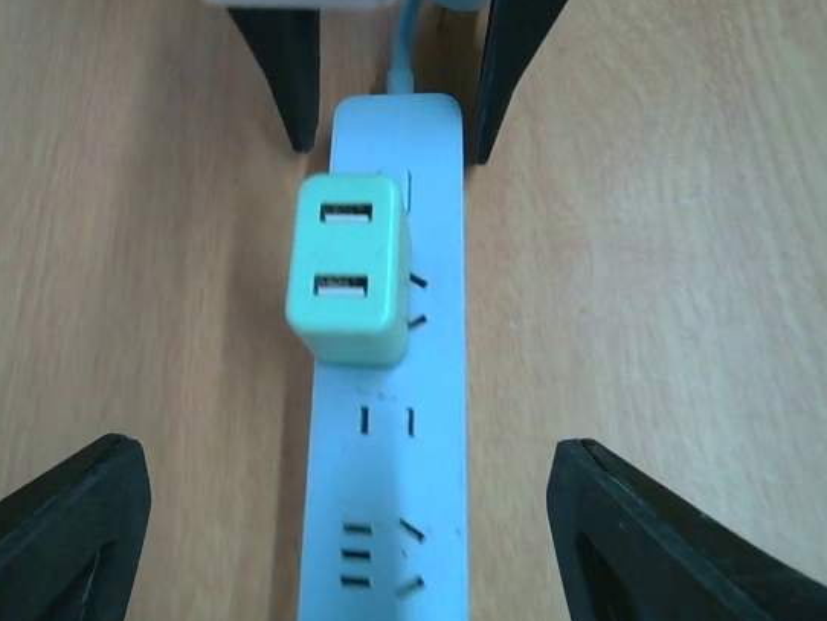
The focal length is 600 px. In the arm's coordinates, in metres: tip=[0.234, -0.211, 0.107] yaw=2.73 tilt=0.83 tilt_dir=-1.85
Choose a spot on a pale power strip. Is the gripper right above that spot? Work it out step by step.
Pale power strip: at (383, 565)
Where the gripper would land: (389, 479)
Gap right in the picture ≈ -0.002 m
Gap up in the picture ≈ -0.021 m
Picture right, in the arm's axes = (cos(yaw), sin(yaw)) = (cos(2.73), sin(2.73)) = (-0.916, 0.400)
Picture up, in the arm's axes = (-sin(yaw), cos(yaw)) = (-0.400, -0.916)
Move = gap right * picture right + gap up * picture up = -0.002 * (-0.916, 0.400) + (-0.021) * (-0.400, -0.916) = (0.010, 0.018) m
Target = tip + move = (0.234, -0.211) + (0.010, 0.018) = (0.244, -0.193) m
Distance to move = sqrt(0.010^2 + 0.018^2) = 0.021 m
Lined up (within 0.02 m)? 0.021 >= 0.02, so no
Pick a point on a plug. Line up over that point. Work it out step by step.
Plug: at (353, 247)
Where the gripper would land: (389, 479)
Gap right in the picture ≈ -0.004 m
Gap up in the picture ≈ 0.049 m
Picture right, in the arm's axes = (cos(yaw), sin(yaw)) = (cos(2.73), sin(2.73)) = (-0.916, 0.400)
Picture up, in the arm's axes = (-sin(yaw), cos(yaw)) = (-0.400, -0.916)
Move = gap right * picture right + gap up * picture up = -0.004 * (-0.916, 0.400) + 0.049 * (-0.400, -0.916) = (-0.016, -0.046) m
Target = tip + move = (0.234, -0.211) + (-0.016, -0.046) = (0.218, -0.257) m
Distance to move = sqrt((-0.016)^2 + (-0.046)^2) = 0.049 m
Lined up to begin with (within 0.02 m)? 0.049 >= 0.02, so no
